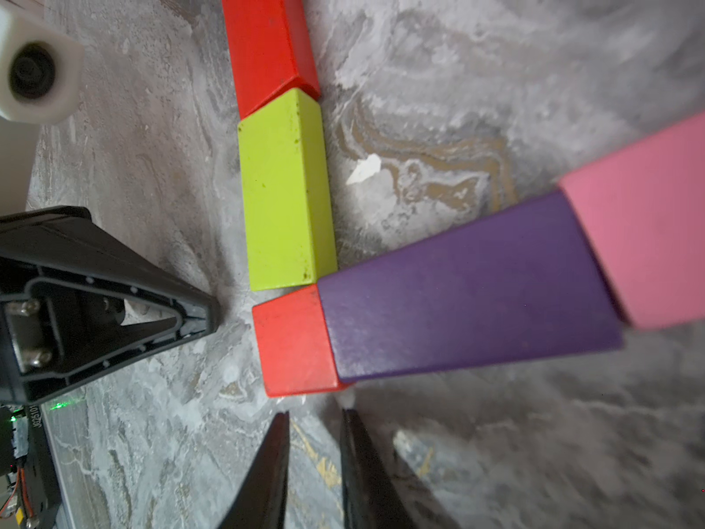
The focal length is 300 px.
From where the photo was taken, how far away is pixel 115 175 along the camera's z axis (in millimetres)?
191

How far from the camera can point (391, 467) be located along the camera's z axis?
0.074 meters

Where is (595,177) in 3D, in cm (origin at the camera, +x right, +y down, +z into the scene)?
(4.4, -1.5, 5.9)

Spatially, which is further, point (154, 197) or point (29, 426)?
point (29, 426)

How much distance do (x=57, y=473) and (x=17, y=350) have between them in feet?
0.824

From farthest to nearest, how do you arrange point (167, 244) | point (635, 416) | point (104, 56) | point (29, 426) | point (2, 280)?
point (29, 426)
point (104, 56)
point (167, 244)
point (2, 280)
point (635, 416)

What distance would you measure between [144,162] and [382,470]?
0.199 metres

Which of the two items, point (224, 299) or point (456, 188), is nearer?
point (456, 188)

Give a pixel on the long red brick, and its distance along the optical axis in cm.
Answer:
(267, 51), 10.0 cm

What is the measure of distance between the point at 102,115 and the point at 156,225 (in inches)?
4.75

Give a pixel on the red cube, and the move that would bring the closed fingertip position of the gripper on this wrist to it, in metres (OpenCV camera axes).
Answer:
(294, 340), offset (-0.008, -0.027, -0.003)

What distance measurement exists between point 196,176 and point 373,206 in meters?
0.102

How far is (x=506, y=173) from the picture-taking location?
79mm

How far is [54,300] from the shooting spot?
0.101 meters

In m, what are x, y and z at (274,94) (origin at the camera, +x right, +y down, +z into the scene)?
(-0.027, -0.055, 0.099)

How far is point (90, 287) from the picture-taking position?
3.88 inches

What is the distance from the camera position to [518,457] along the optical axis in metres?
0.077

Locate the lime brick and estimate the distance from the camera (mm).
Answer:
(285, 192), 95 mm

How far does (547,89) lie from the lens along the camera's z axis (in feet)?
0.248

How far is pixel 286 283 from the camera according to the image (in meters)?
0.094
